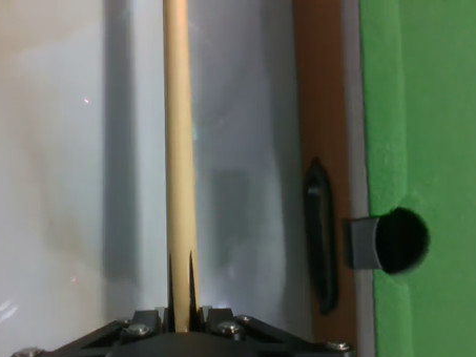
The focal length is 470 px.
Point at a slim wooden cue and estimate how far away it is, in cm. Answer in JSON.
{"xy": [182, 229], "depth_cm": 17.0}
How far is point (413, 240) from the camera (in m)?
0.242
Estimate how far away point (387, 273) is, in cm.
22.7
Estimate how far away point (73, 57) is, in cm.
27.4
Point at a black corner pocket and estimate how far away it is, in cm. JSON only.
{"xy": [401, 234], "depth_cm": 24.4}
